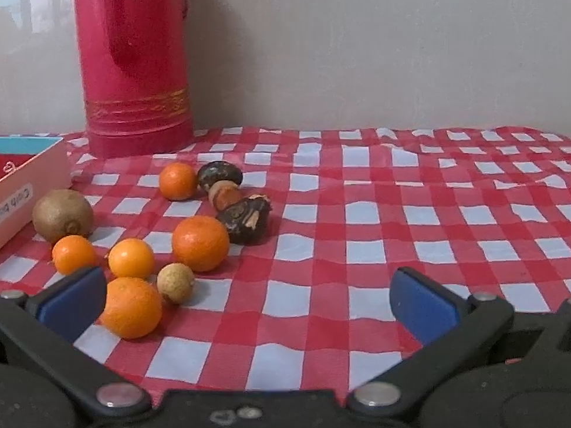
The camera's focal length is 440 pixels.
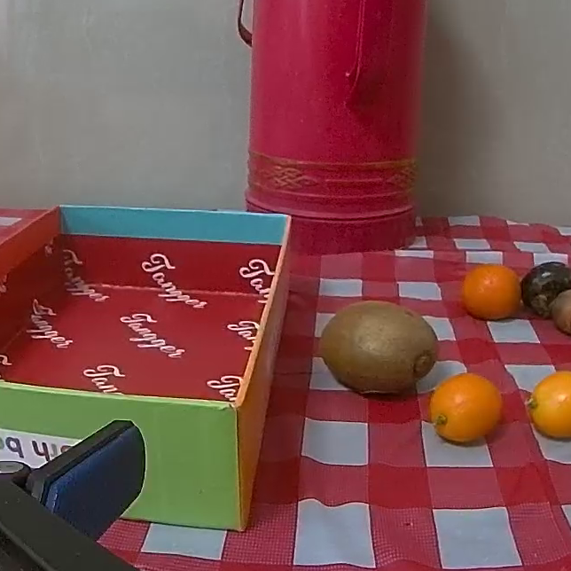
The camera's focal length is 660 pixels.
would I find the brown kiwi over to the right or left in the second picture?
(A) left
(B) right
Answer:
(B)
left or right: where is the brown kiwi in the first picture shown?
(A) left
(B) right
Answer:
(A)
